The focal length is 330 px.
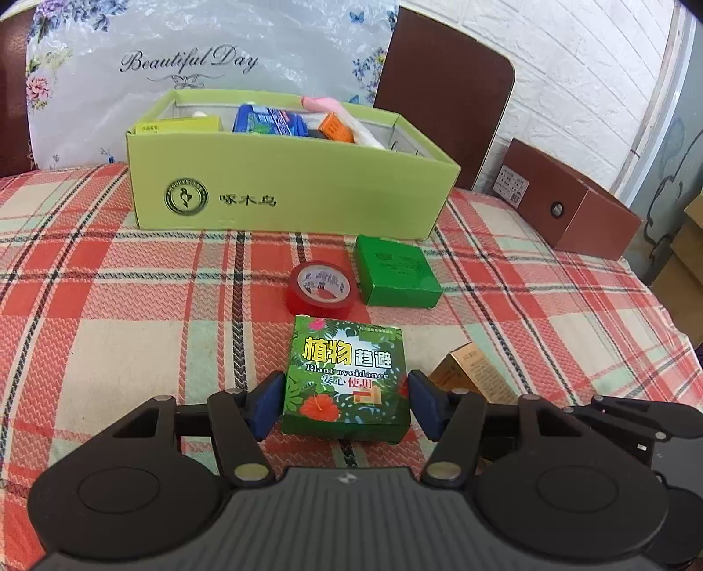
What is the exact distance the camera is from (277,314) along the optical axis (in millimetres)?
209

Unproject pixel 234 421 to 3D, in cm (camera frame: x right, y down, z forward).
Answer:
(-3.1, 3.4, 8.1)

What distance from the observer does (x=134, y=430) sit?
74 mm

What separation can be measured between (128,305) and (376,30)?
1.284 ft

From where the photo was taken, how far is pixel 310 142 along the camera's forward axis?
21.7 cm

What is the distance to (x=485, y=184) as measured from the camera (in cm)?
52.7

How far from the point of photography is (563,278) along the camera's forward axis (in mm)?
363

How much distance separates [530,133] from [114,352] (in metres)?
0.649

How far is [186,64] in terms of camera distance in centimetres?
27.3

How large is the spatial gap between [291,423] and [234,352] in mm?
67

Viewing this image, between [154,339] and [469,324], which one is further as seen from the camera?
[469,324]

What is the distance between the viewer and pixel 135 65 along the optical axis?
9.77 inches

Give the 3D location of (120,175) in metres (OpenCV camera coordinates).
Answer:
(-0.256, -0.138, 0.287)

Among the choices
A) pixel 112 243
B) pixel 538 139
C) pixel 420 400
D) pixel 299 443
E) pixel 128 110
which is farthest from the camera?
pixel 538 139

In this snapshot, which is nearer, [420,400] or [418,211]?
[420,400]

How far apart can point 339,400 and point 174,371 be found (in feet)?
0.311

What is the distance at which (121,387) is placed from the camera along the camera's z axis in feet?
0.469

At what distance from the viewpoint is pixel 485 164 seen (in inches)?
19.60

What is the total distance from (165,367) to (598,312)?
0.466 meters

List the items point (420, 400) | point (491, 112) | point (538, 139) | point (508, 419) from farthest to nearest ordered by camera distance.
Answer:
point (538, 139) > point (491, 112) > point (420, 400) > point (508, 419)

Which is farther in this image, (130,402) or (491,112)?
(491,112)

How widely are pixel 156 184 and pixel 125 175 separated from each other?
0.142 m

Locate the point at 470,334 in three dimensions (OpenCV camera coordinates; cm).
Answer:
(9.9, 2.9, 24.6)
